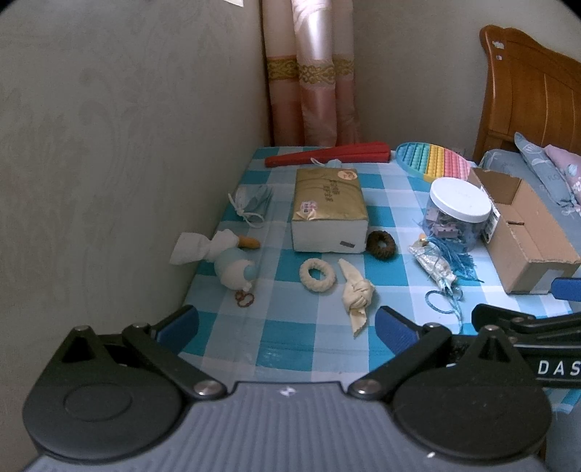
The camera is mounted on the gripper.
[INFO] extra camera distance the surface at (425, 80) compared to the dark brown scrunchie seen at (381, 245): 58.2 cm
[INFO] extra camera distance the gold-wrapped tissue pack seen at (328, 214) compared to the knotted cream cloth seen at (358, 292): 4.2 cm
[INFO] extra camera distance the surface at (410, 119) compared to the surface at (97, 226): 90.9 cm
[INFO] extra camera distance the surface at (471, 104) compared to the surface at (382, 266): 61.0 cm
[INFO] the surface at (164, 241) depth estimate: 26.8 cm
[INFO] the surface at (423, 310) observed depth: 26.9 cm
